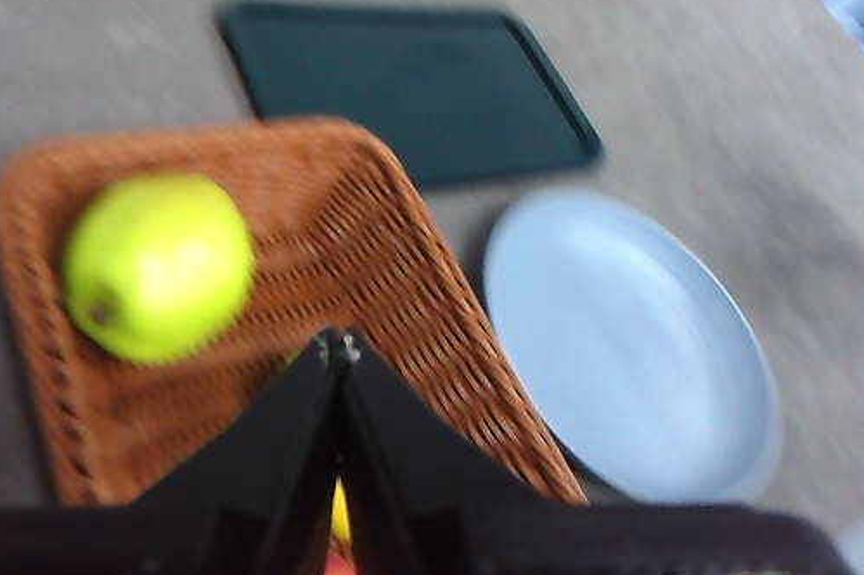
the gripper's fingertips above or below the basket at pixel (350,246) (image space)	Below.
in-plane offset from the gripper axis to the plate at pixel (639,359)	Right by 18 cm, down by 19 cm.
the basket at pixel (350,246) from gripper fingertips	29 cm.
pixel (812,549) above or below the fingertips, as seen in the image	Below.
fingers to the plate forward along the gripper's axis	31 cm.
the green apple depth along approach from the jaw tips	16 cm.
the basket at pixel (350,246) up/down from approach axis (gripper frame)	Down by 10 cm.
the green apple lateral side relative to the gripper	Left.
